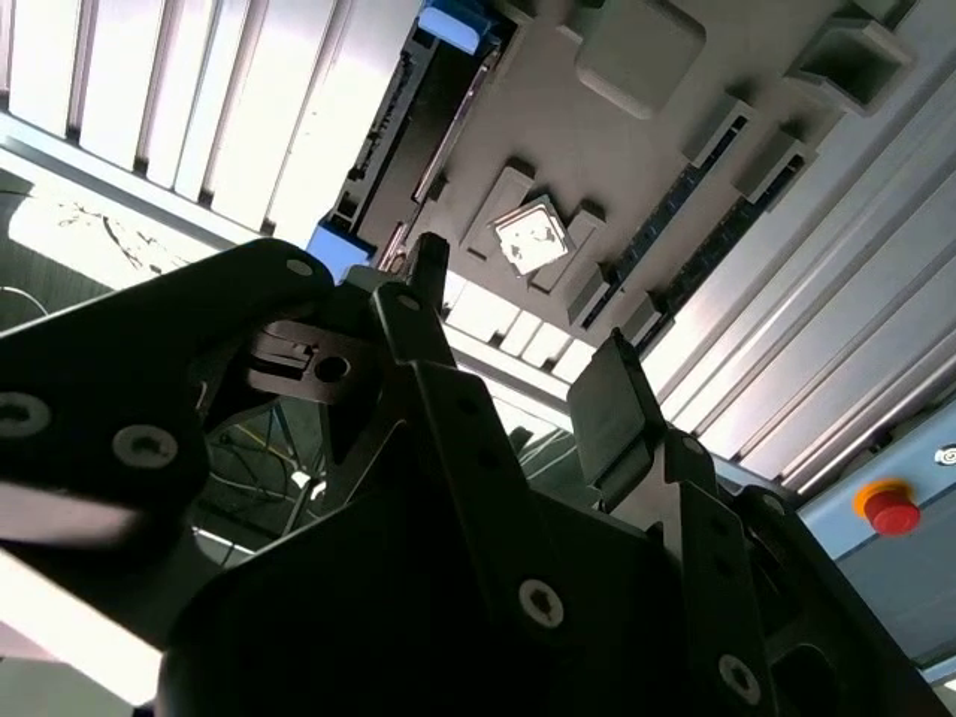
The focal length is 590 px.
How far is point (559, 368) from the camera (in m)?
0.401
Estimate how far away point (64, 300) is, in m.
1.382
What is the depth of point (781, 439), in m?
0.418
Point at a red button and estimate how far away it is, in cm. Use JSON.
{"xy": [892, 513], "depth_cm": 37.9}
